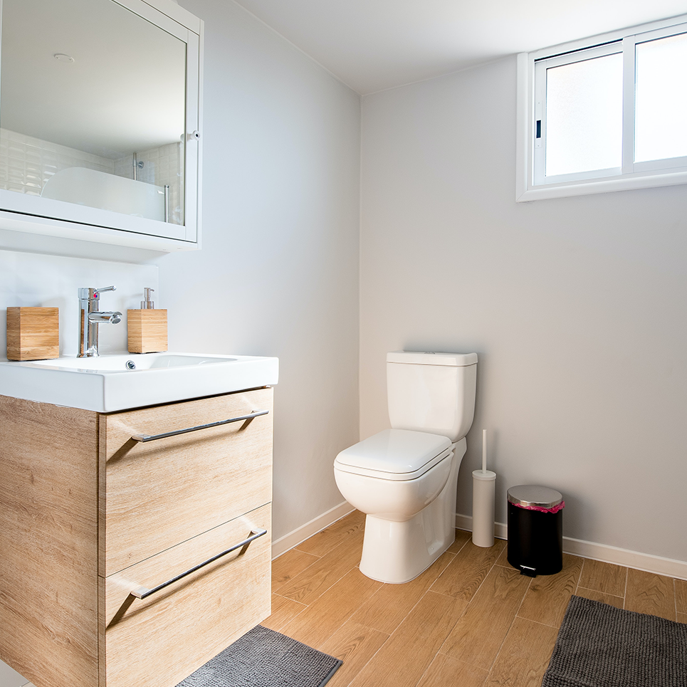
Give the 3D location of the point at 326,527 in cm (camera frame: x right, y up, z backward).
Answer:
(-8, -90, -253)

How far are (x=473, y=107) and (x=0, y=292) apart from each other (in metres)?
2.13

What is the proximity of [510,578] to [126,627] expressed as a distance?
154cm

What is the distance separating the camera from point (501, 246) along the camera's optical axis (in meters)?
2.40

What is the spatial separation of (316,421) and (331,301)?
1.97 feet

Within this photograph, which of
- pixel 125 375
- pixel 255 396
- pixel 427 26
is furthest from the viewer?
pixel 427 26

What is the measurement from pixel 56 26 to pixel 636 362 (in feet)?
7.40

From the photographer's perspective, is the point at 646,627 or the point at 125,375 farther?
the point at 646,627

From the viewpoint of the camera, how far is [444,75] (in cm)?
252

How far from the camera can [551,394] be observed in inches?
90.4

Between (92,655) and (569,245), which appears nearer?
(92,655)

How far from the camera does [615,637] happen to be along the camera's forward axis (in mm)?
1654

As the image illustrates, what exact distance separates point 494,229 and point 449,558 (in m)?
1.50

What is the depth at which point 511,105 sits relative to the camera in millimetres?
2359

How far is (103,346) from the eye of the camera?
60.2 inches

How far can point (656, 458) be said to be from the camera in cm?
208

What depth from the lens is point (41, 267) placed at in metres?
1.38

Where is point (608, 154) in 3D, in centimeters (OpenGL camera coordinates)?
(114, 82, -221)

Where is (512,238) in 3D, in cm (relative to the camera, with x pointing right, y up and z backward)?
(78, 49, -237)

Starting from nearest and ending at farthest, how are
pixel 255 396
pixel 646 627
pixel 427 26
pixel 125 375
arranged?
pixel 125 375 < pixel 255 396 < pixel 646 627 < pixel 427 26

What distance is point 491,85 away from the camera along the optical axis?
2402mm

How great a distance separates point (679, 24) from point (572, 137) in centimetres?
53

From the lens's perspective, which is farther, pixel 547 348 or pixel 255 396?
pixel 547 348
